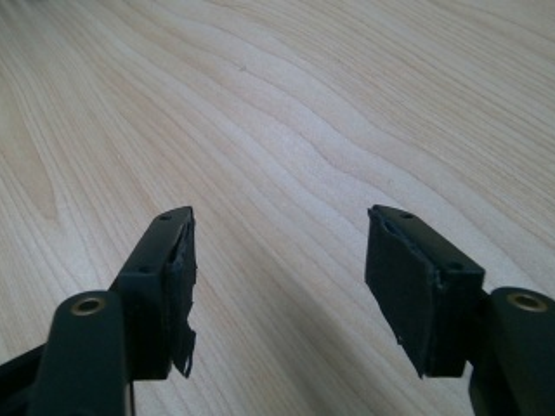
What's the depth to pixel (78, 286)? I'd estimate 142 millimetres.
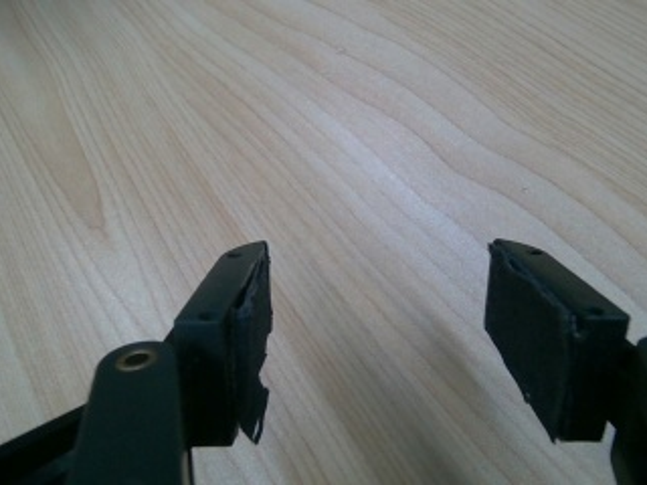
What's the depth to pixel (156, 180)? I'd estimate 159 millimetres.
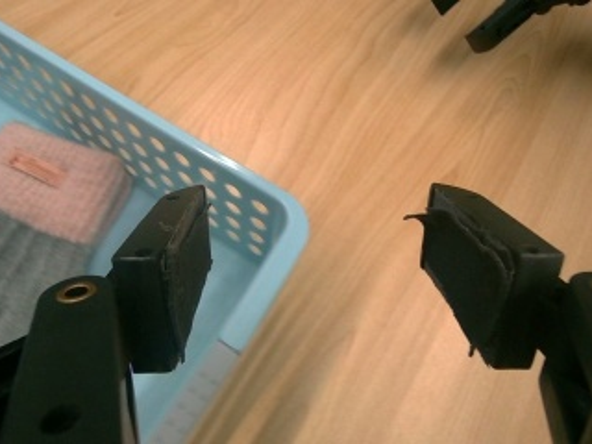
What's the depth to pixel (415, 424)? I'd estimate 215 millimetres.
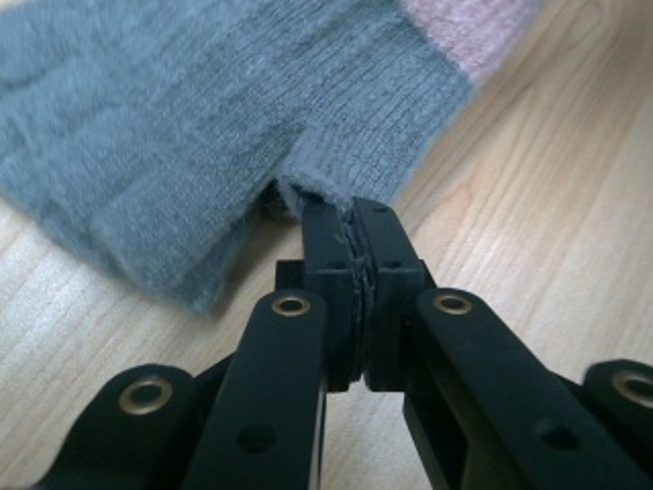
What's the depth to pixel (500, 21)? I'd estimate 130 millimetres.
